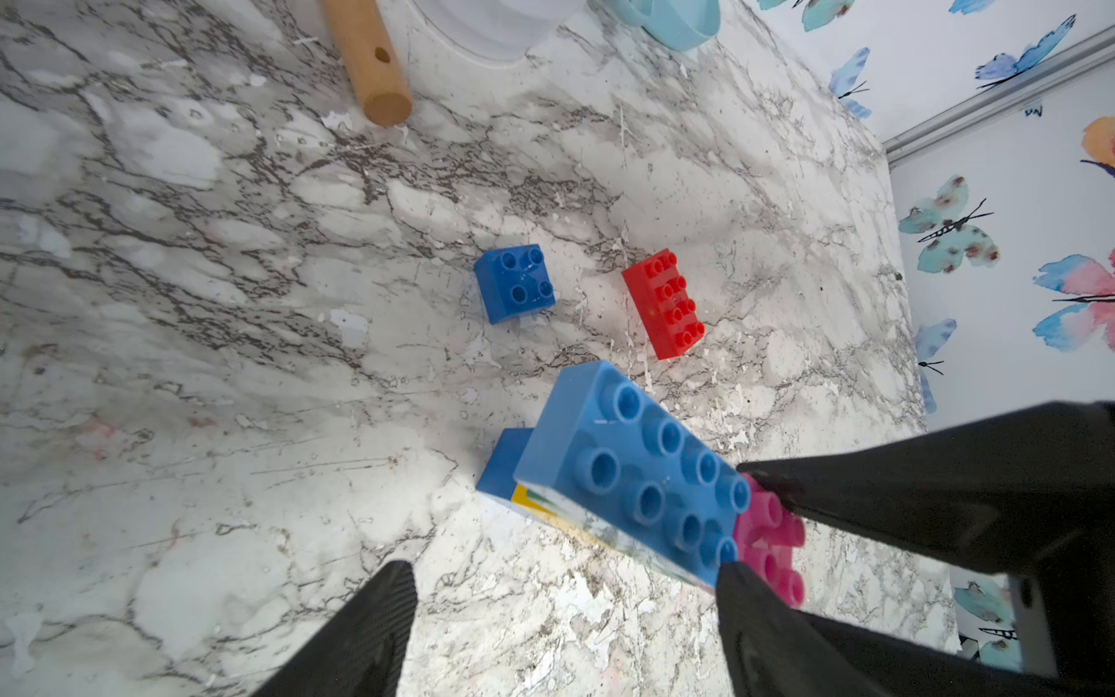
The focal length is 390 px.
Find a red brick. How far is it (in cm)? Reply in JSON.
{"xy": [664, 304], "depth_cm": 26.0}
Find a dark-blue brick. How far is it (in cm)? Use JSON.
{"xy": [515, 283], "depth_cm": 19.8}
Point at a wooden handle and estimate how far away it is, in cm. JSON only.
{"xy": [369, 66], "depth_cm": 16.4}
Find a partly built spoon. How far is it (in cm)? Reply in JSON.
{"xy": [633, 466], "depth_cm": 9.0}
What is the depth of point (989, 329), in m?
0.58
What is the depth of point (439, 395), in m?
0.19
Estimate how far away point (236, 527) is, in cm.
14.1
